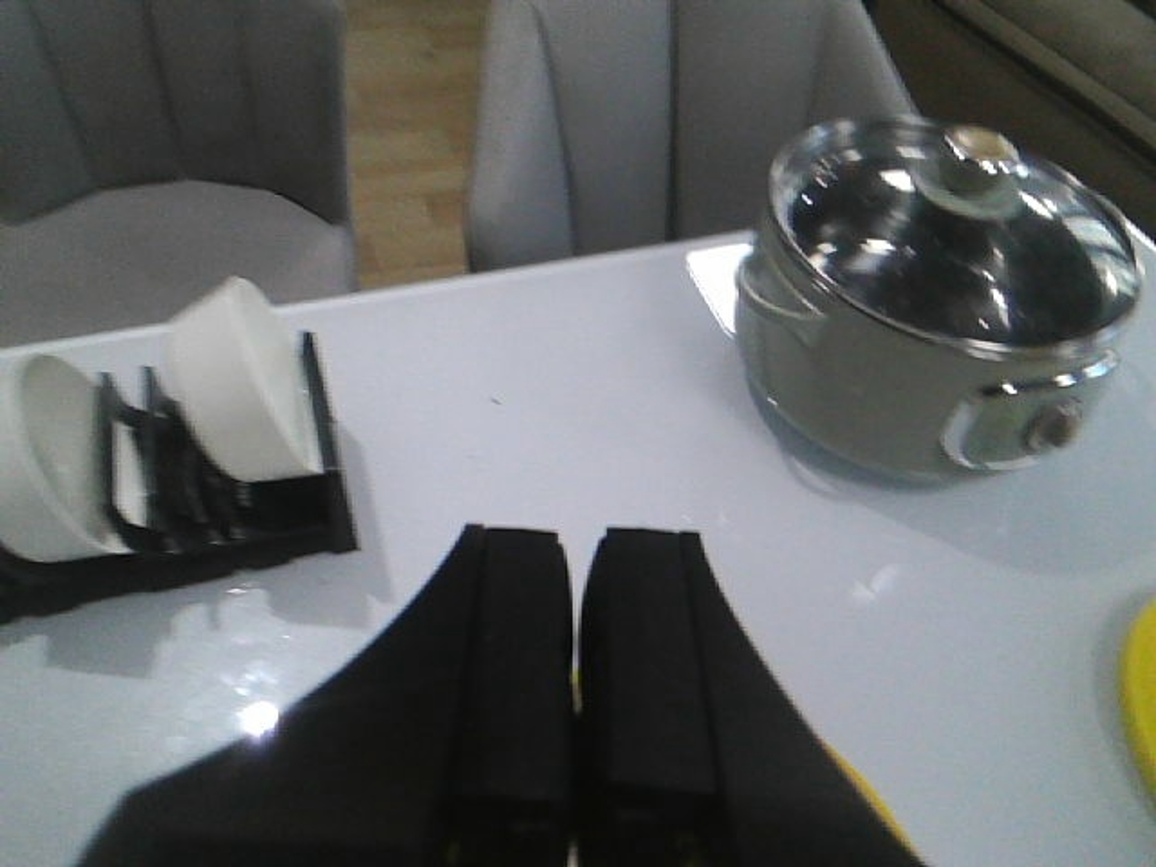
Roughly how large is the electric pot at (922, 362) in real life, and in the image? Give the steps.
True size ~ 23.5 cm
Edges: (755, 241), (1117, 360)
Size in the image = sqrt((1117 - 755)**2 + (360 - 241)**2) = 381 px
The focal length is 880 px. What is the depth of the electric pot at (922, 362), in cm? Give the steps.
Distance = focal length * true size / size in the image = 880 * 23.5 / 381 = 54.3 cm
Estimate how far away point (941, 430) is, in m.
0.563
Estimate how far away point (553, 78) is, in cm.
82.2
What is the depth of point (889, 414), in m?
0.568
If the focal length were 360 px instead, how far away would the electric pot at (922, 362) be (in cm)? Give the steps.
Distance = focal length * true size / size in the image = 360 * 23.5 / 381 = 22.2 cm
